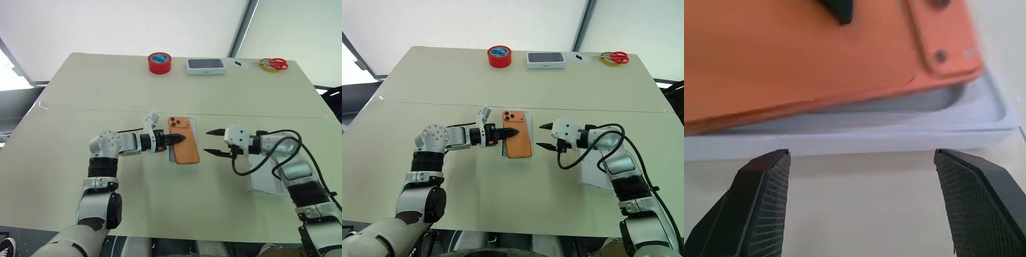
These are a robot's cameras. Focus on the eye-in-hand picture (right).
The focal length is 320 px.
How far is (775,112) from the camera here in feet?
0.38

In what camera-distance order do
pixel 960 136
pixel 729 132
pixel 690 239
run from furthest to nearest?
pixel 960 136 → pixel 729 132 → pixel 690 239

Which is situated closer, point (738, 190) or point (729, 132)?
point (738, 190)

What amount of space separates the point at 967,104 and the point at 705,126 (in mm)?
151

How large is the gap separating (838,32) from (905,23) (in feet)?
0.14

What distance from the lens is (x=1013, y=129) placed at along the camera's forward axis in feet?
0.66

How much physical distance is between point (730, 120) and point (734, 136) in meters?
0.01

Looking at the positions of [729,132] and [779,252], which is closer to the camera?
[779,252]

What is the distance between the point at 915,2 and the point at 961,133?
7.6 cm

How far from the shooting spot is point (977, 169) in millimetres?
77

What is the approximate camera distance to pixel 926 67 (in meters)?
0.16

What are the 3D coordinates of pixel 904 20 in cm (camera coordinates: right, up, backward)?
(2.5, 5.6, -16.5)

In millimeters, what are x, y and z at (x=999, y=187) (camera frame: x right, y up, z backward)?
(32, -13, -71)

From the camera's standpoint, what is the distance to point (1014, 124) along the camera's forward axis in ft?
0.66

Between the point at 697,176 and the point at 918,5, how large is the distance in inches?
5.36

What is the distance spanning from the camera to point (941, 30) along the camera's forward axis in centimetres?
17.2

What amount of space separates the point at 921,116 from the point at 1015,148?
0.275ft

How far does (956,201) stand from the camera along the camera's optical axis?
0.09 meters

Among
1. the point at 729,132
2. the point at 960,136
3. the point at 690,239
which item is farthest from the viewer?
the point at 960,136

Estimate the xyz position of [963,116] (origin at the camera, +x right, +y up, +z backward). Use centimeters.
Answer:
(6.3, 0.7, -18.9)

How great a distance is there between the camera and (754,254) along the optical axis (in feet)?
0.20

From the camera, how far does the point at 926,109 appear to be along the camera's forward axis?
0.593 ft

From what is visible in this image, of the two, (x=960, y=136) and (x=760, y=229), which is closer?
(x=760, y=229)
